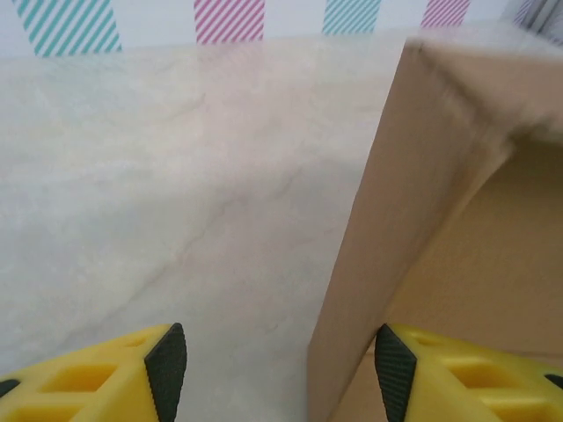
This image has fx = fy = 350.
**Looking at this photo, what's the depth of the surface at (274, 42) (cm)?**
44.8 cm.

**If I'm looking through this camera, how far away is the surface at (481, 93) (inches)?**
The surface at (481, 93) sits about 2.5 in away.

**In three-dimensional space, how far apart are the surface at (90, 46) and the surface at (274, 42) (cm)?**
~21.9 cm

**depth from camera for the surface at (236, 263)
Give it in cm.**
Roughly 22.2 cm from the viewpoint.

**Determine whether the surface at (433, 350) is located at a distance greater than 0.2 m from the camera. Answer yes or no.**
no

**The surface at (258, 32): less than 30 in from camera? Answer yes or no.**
yes

